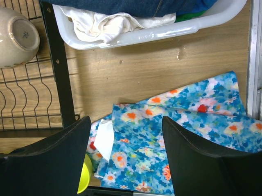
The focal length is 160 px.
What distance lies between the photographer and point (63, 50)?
33.6cm

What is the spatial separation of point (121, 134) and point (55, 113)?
0.578 feet

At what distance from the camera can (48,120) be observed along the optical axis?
40.4cm

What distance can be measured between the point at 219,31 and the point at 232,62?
0.063 m

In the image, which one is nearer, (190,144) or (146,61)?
(190,144)

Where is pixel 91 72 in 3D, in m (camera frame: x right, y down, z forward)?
(-0.093, -0.060, 0.364)

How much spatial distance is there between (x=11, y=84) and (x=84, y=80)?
0.196 m

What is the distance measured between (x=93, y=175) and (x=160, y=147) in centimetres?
19.8

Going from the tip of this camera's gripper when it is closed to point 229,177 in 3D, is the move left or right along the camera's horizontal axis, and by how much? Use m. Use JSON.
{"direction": "right", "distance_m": 0.037}

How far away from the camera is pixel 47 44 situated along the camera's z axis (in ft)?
1.184

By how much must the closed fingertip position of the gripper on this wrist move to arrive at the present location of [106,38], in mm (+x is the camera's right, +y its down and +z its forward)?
(-28, -101, 67)

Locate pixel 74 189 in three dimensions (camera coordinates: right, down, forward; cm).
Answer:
(-3.8, 6.0, 10.6)

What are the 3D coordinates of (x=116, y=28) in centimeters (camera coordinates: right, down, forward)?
(-2.2, -9.8, 22.3)

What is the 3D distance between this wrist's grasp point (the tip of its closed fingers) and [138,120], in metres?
0.185

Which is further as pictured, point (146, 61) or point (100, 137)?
point (100, 137)

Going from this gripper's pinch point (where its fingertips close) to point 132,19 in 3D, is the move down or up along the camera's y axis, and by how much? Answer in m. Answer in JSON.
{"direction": "up", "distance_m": 0.137}

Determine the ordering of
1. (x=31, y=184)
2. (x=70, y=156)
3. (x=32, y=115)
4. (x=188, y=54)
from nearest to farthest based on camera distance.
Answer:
(x=31, y=184), (x=70, y=156), (x=188, y=54), (x=32, y=115)

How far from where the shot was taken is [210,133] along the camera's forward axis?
0.319 meters

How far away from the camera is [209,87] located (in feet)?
0.987

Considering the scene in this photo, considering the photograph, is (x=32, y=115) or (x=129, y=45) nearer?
(x=129, y=45)

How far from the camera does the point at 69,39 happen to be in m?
0.249

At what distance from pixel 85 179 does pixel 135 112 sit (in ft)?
0.629

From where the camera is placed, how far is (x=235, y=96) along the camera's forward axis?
301 mm

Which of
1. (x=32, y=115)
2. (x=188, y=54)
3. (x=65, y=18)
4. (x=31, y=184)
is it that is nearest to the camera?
(x=31, y=184)

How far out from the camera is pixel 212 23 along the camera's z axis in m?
0.206

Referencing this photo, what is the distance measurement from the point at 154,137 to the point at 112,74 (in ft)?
0.537

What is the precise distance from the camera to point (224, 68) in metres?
0.307
